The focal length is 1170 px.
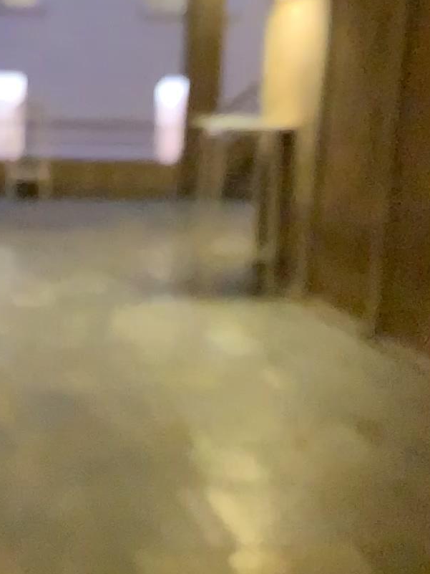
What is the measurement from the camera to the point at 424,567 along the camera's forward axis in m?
3.52

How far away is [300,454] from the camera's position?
4.62 meters

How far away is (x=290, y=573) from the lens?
3.41m

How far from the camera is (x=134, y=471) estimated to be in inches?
169
